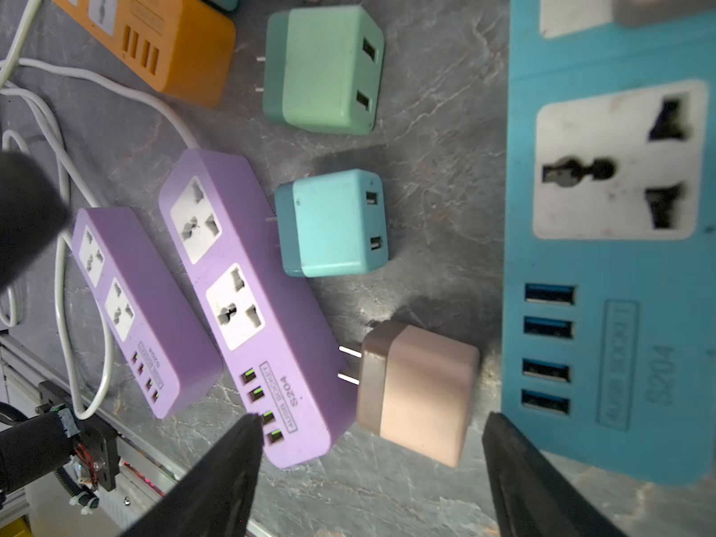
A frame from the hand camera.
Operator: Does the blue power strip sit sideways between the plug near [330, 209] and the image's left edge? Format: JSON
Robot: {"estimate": "no"}
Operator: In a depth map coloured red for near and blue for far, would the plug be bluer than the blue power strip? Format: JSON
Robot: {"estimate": "yes"}
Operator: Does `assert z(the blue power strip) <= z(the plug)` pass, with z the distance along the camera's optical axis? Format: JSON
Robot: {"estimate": "yes"}
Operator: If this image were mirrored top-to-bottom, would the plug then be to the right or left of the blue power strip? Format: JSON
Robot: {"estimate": "left"}
